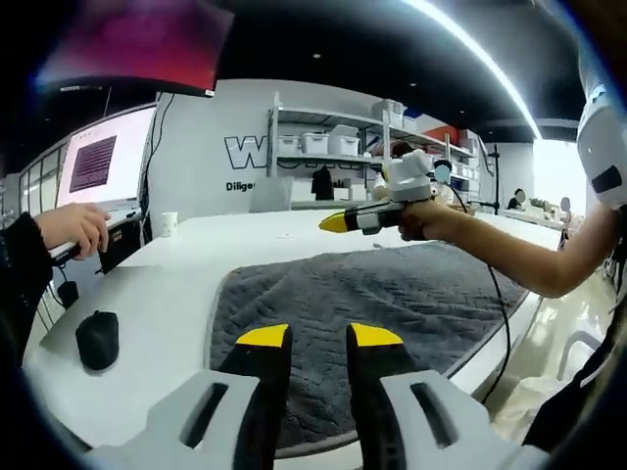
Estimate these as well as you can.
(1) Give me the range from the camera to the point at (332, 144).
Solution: I'd say 94.9 in.
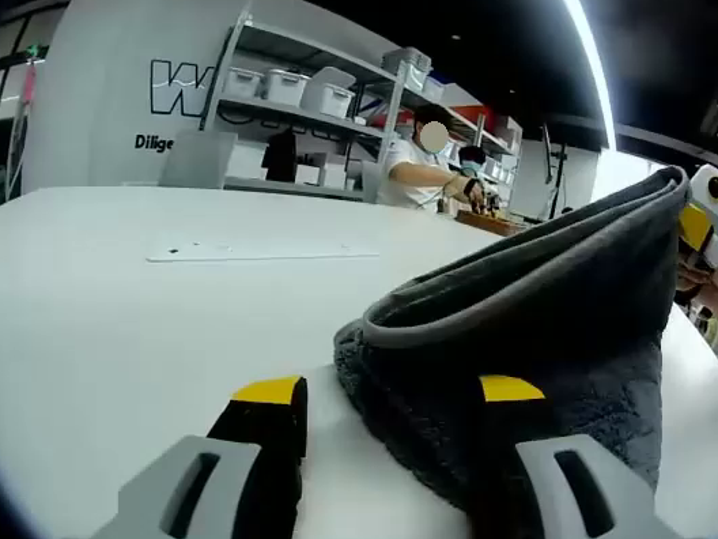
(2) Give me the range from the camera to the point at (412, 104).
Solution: I'd say 110.1 in.
